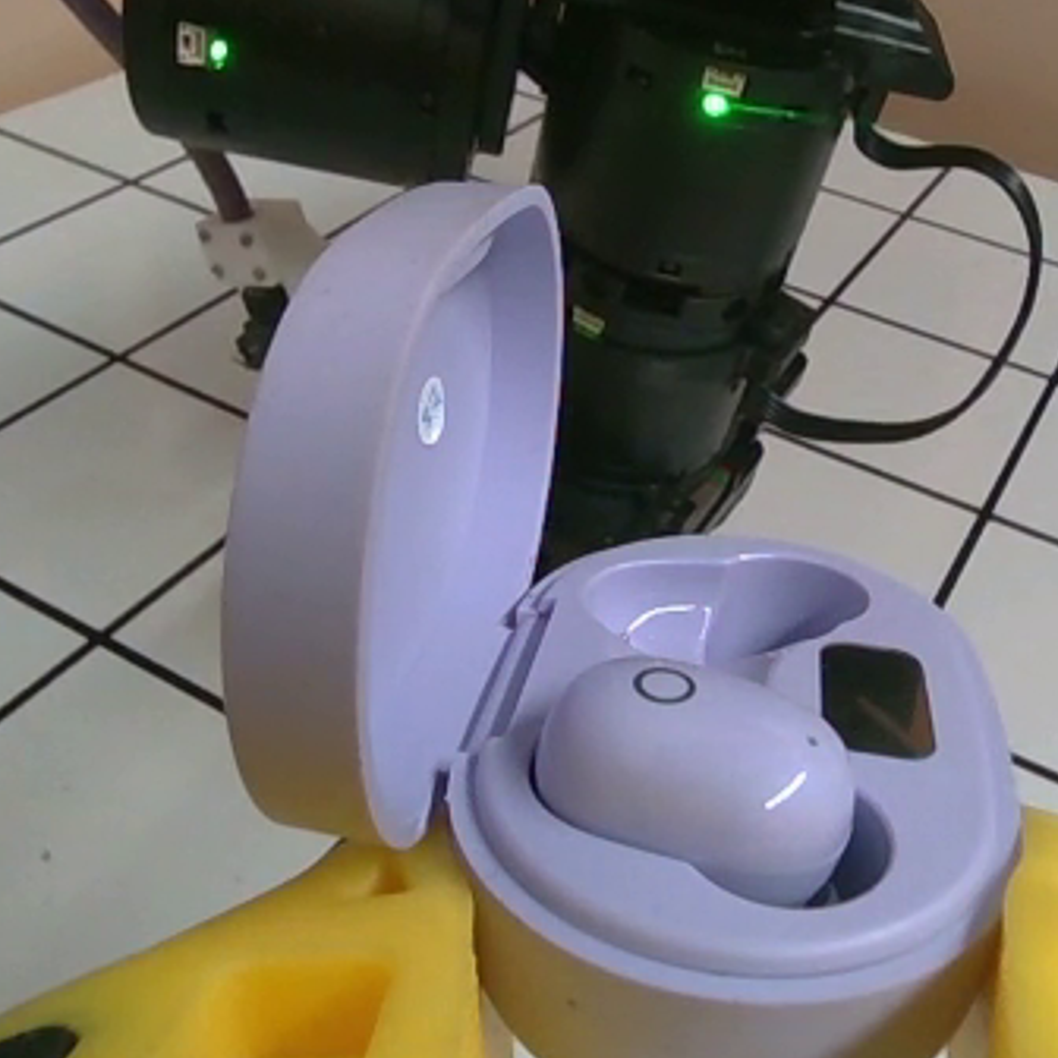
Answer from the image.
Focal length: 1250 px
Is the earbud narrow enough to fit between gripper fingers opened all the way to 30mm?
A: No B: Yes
B
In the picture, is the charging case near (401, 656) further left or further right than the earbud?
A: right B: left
B
